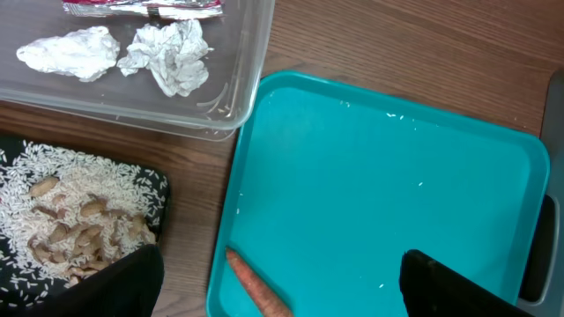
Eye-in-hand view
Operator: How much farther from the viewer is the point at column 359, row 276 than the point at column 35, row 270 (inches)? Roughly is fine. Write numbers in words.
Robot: three inches
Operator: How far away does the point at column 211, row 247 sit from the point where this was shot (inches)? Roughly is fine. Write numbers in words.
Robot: twelve inches
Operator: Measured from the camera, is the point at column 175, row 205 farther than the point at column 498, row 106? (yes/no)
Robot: no
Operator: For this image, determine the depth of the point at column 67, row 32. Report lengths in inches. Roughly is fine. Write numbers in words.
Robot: ten inches
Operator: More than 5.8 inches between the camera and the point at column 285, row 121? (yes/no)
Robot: yes
